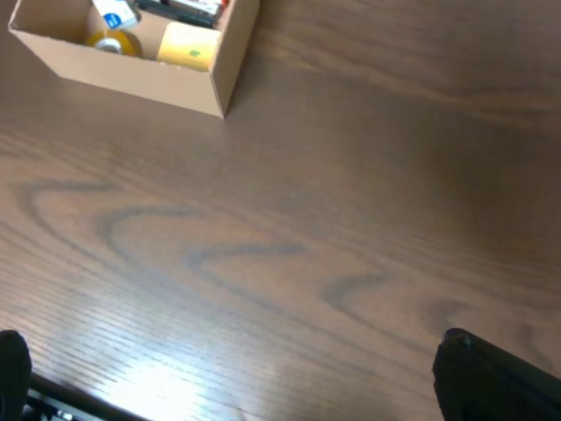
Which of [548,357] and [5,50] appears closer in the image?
[548,357]

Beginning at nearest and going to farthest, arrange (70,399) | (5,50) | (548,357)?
1. (70,399)
2. (548,357)
3. (5,50)

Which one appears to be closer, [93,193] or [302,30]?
[93,193]

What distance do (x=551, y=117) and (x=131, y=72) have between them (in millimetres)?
406

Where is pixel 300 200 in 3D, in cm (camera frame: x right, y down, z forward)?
(1.8, -1.0, 42.6)

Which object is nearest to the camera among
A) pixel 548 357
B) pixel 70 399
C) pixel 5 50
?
pixel 70 399

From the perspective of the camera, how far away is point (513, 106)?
1.475 ft

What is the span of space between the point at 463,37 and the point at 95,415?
0.524 m

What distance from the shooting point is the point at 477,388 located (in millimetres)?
81

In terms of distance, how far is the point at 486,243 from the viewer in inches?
16.76

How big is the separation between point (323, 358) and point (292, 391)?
0.041 metres

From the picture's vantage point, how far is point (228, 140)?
17.05 inches

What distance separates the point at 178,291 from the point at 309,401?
15.8cm

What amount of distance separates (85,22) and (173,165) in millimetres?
197

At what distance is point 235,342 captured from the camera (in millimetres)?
401

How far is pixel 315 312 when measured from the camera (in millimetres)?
409

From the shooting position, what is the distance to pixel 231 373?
1.299ft

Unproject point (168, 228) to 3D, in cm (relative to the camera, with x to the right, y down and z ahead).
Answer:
(-11.3, 1.8, 41.6)

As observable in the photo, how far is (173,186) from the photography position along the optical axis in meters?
0.423

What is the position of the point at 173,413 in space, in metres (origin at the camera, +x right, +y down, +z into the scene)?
(-0.100, 0.190, 0.388)

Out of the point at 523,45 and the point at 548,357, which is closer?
the point at 548,357

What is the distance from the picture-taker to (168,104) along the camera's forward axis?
0.438 m

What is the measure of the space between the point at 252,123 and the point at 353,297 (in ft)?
0.647
